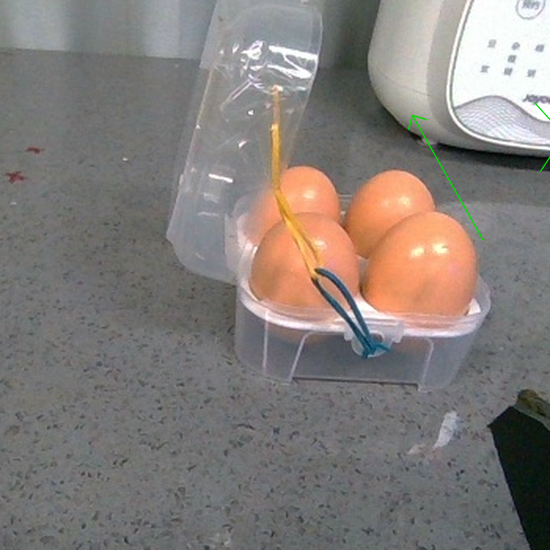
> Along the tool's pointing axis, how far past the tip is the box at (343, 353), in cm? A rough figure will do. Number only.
12
